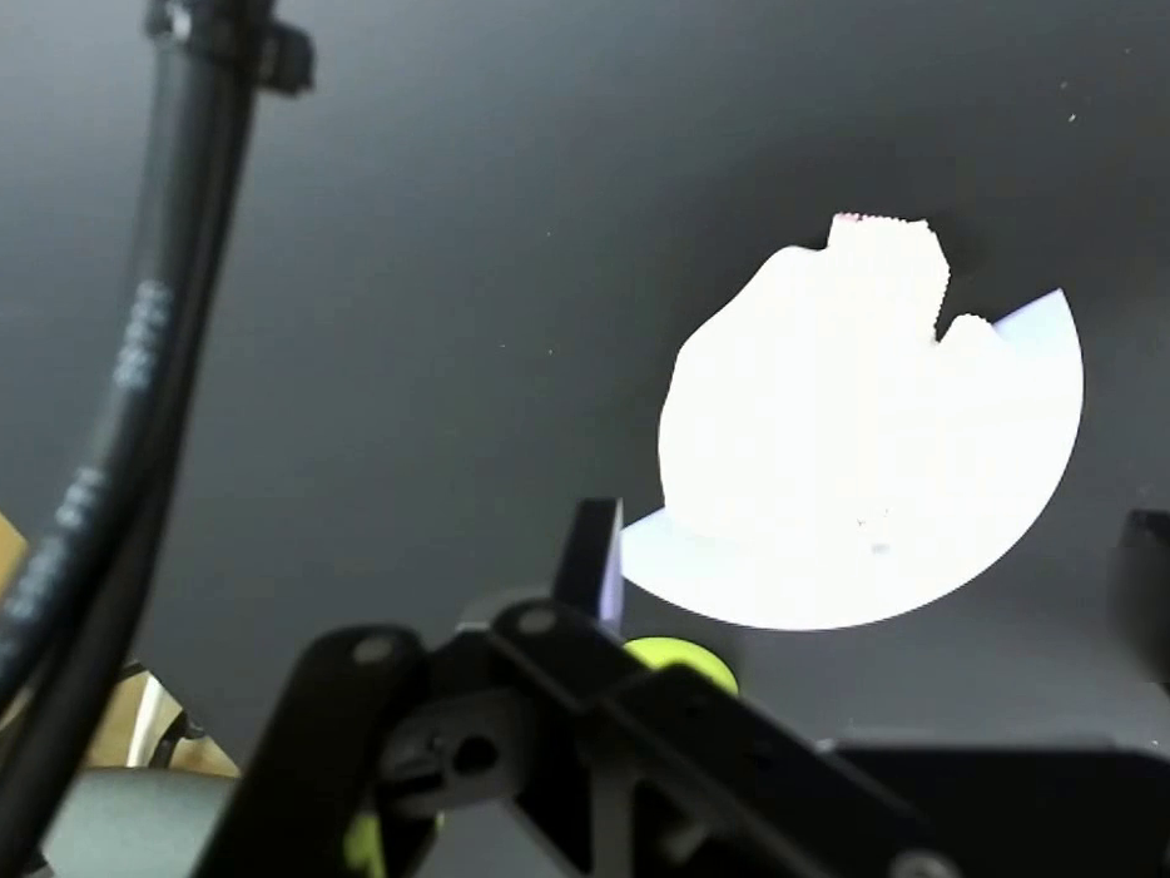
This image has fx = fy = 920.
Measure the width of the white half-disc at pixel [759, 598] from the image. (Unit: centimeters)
19.0cm
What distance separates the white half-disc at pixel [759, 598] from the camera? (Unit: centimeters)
49.3cm
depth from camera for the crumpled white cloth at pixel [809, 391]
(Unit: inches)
16.7in
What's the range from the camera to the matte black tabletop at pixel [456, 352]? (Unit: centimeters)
43.4cm
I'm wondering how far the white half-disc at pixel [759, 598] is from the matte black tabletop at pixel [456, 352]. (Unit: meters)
0.203m
